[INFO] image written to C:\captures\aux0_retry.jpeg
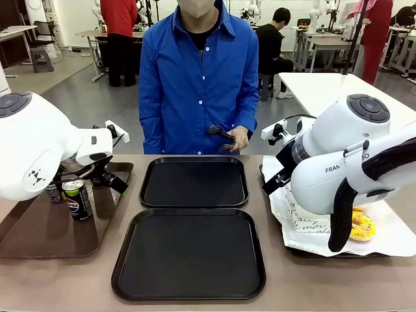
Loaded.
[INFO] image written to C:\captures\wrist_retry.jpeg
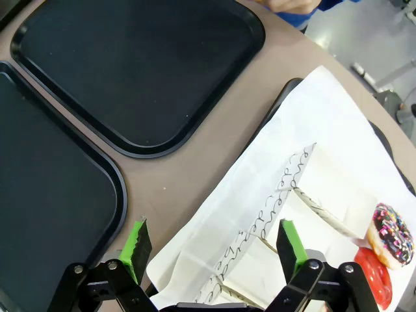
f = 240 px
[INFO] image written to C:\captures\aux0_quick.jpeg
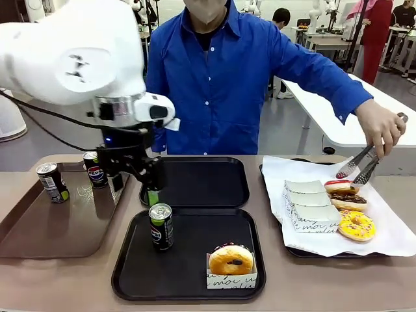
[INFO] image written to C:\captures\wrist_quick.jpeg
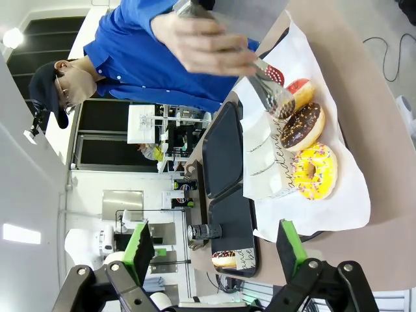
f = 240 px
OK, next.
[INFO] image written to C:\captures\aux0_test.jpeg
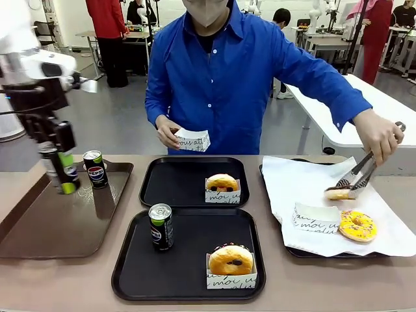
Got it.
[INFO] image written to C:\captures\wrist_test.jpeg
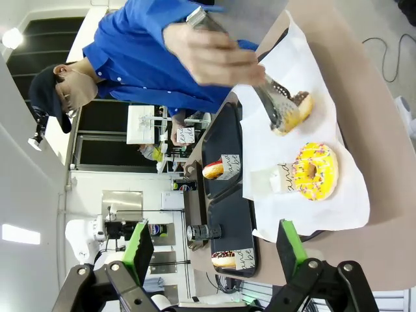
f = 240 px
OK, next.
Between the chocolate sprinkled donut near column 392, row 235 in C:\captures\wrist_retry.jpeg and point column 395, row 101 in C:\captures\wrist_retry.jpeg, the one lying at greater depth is point column 395, row 101 in C:\captures\wrist_retry.jpeg.
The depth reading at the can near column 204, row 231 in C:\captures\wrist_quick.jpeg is 0.82 meters.
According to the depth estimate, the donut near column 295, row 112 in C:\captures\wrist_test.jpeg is 0.34 meters from the camera.
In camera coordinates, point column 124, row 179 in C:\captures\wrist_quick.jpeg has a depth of 2.90 meters.
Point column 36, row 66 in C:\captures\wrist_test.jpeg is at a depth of 2.90 meters.
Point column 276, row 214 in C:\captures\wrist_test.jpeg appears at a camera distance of 0.46 meters.
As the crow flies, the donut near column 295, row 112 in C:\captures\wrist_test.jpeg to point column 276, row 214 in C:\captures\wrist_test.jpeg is 0.22 meters.
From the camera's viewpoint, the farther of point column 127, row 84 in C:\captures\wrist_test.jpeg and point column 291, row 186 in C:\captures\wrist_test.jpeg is point column 127, row 84 in C:\captures\wrist_test.jpeg.
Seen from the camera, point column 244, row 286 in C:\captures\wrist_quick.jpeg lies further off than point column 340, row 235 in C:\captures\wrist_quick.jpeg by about 0.59 meters.
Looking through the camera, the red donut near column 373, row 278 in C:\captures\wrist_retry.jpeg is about 0.19 meters away.
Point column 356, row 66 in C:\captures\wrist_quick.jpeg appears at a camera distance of 0.29 meters.
